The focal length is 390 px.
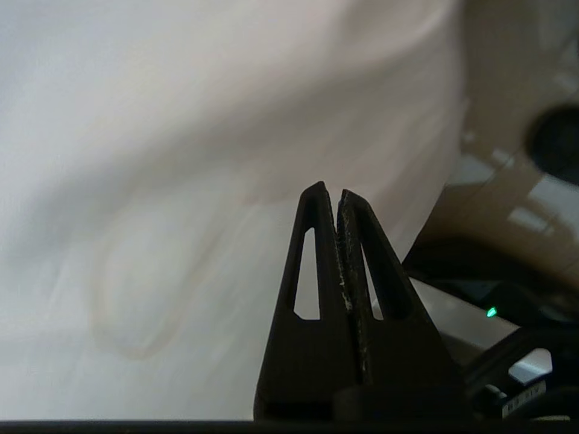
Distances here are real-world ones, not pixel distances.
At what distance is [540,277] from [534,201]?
0.147 metres

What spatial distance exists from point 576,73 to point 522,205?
0.223 meters

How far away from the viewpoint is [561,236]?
0.648m

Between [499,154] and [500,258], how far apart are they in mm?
183

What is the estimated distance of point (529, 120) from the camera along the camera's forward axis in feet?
2.002

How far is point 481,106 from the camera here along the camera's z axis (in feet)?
2.070

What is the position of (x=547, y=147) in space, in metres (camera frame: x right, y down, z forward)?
(0.421, -0.112, 0.603)

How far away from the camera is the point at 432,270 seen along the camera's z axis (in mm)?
566

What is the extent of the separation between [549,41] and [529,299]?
1.280 feet

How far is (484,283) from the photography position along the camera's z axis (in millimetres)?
528

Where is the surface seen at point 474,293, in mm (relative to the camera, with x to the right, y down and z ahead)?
(261, 109, 529)

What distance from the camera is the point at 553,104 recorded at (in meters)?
0.589

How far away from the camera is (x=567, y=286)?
0.672 m

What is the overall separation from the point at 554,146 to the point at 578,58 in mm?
132

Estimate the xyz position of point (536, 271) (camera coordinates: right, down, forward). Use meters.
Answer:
(0.455, 0.101, 0.683)

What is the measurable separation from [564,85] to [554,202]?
19.2 centimetres

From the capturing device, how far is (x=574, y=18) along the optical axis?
0.542m

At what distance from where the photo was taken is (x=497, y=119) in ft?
2.062
